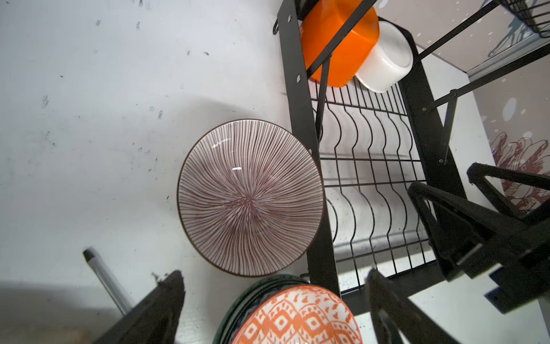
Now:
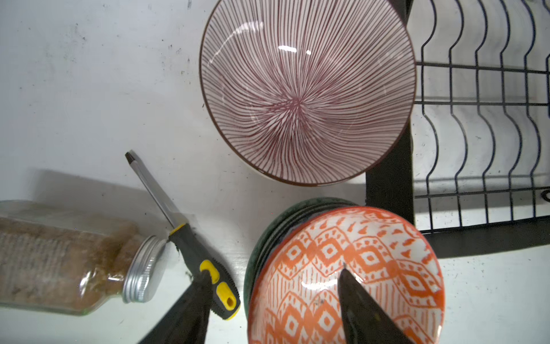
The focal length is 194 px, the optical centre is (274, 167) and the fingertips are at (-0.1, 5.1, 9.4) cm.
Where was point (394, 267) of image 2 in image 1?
[330, 329]
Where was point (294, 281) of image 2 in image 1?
out of view
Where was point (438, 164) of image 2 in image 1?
[357, 229]
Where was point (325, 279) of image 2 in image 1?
out of view
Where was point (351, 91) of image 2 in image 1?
[288, 191]
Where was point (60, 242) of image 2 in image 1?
out of view
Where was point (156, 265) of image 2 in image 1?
out of view
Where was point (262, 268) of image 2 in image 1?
out of view
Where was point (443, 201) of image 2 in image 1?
[364, 259]
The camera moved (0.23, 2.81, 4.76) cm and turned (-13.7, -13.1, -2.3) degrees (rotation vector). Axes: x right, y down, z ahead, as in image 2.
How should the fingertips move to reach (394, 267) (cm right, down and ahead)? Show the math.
Same point in image 1: (330, 329)
Lens distortion: small
Corrected for the turn = (330, 329) rotated by (13.7, 13.1, 2.3) degrees = (364, 275)
Parallax in x = 364 - 394 = -30 px
Pixels from centre = 364 - 274 = 90 px
Depth = (focal length · move right - pixels from centre · move ahead) / parallax = (194 · 0.23 - 90 · 4.76) / (-30) = (44.62 - 428.4) / (-30) = -383.78 / (-30) = 12.8 cm
Right of the camera ≈ 8.0 cm
Down from the camera ≈ 6.2 cm
Offset = (right, down, depth) - fingertips = (8.0, 6.2, 12.8) - (-0.1, 5.1, 9.4) = (8.1, 1.1, 3.4) cm
If I closed now, would that point be between the fingertips? no
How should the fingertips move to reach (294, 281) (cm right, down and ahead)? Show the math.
Same point in image 1: out of view, so can't triangulate
Estimated depth ≈ 13.9 cm
Right of the camera ≈ 1.5 cm
Down from the camera ≈ 7.6 cm
Offset = (right, down, depth) - fingertips = (1.5, 7.6, 13.9) - (-0.1, 5.1, 9.4) = (1.6, 2.5, 4.5) cm
If I closed now, would that point be between the fingertips? no
